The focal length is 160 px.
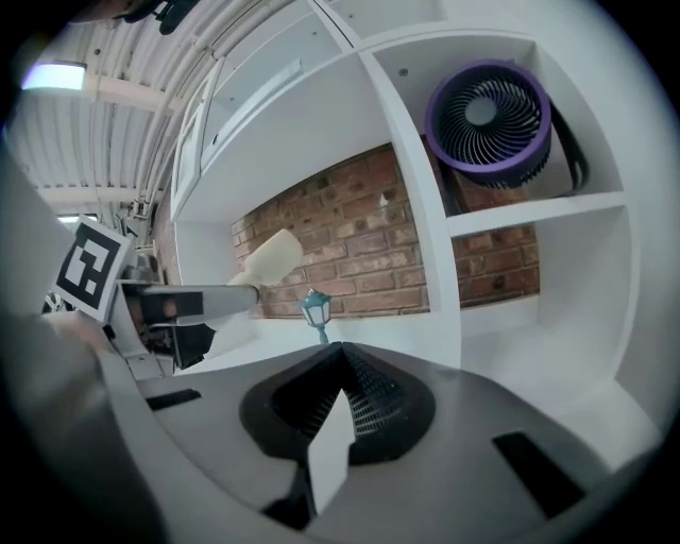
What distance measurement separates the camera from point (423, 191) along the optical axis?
122mm

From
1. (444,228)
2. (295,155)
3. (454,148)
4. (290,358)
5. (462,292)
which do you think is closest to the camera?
(290,358)

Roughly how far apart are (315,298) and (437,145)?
0.355m

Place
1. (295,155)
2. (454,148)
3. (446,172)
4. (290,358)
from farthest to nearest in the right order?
(295,155), (446,172), (454,148), (290,358)

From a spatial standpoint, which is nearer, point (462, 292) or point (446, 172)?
point (446, 172)

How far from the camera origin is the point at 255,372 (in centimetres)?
6.3

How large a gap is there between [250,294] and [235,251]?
656 millimetres

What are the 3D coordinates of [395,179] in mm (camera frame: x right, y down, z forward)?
(155, -255, 423)

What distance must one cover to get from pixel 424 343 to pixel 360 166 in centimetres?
53.8

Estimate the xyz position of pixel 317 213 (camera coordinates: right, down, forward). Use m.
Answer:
(-0.088, -0.185, 0.536)

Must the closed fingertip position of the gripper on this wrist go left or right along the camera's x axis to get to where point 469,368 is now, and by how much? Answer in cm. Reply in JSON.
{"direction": "right", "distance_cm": 24.8}

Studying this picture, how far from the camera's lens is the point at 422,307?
0.441 m

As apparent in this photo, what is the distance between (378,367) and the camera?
0.073m

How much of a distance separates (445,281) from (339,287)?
430 millimetres

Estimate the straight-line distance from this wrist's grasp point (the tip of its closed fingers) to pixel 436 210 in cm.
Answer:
13.2

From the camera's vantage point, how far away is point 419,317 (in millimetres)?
358

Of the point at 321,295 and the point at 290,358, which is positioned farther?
the point at 321,295

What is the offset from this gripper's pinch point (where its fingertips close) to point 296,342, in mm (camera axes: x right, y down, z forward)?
(-157, 221, 427)

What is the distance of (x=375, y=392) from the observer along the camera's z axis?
0.228 feet

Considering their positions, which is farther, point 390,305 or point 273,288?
point 273,288

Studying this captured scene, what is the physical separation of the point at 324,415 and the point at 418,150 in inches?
8.55

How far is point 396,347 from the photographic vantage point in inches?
15.10

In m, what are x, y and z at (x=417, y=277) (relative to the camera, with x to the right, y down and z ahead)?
(0.214, 0.033, 0.438)

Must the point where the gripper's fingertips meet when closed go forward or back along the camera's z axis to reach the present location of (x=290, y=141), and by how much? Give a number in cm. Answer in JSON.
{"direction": "forward", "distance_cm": 17.8}

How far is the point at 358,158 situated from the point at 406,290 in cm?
43.6

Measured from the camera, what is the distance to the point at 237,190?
0.407m

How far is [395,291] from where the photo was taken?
46.6 cm
